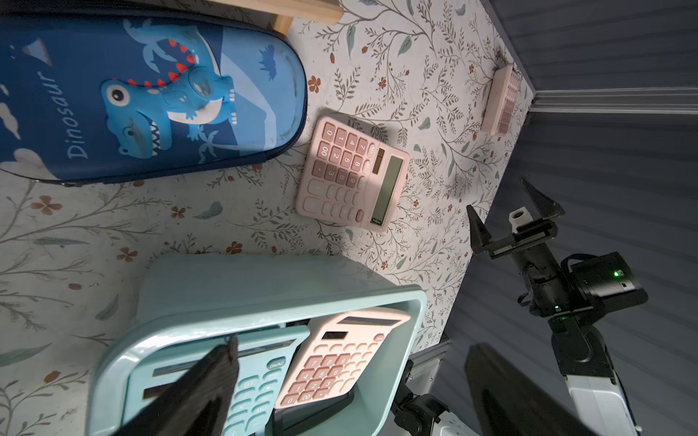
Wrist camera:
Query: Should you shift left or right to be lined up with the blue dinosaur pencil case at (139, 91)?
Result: left
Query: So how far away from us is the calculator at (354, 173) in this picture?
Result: 328 mm
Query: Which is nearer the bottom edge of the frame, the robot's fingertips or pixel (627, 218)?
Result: the robot's fingertips
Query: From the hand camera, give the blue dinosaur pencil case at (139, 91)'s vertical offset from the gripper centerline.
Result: up: 84 mm
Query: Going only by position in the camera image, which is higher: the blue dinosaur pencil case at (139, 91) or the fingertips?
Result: the blue dinosaur pencil case at (139, 91)
